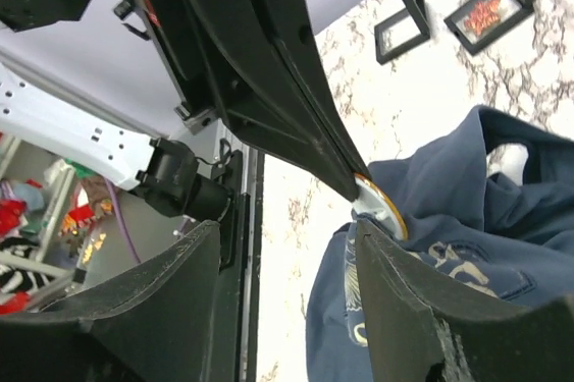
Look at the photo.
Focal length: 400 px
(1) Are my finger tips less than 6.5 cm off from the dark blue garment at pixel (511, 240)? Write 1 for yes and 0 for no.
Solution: 0
